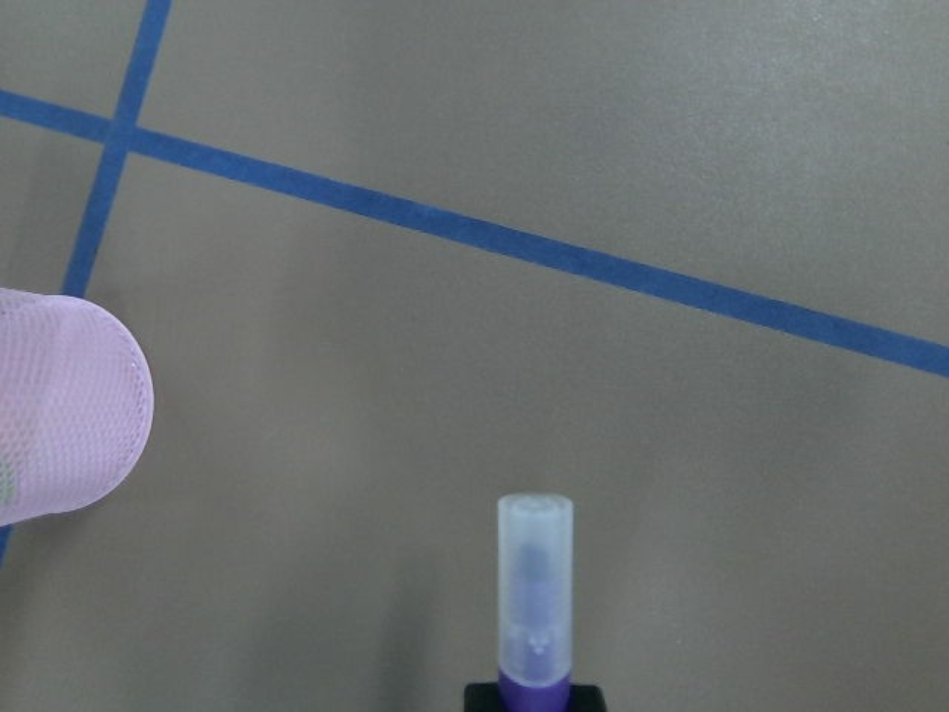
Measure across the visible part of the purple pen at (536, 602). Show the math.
True size ≈ 1.7 cm
Edges: (498, 602), (571, 602)
Apparent size = 571 - 498 = 73 px
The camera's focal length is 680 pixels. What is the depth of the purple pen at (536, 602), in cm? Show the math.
Depth = focal length · true size / apparent size = 680 · 1.7 / 73 = 15.8 cm
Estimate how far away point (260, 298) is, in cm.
25.8
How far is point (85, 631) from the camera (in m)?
0.26
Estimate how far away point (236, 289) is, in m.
0.26
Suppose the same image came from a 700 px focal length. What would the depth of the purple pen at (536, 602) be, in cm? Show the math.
Depth = focal length · true size / apparent size = 700 · 1.7 / 73 = 16.3 cm
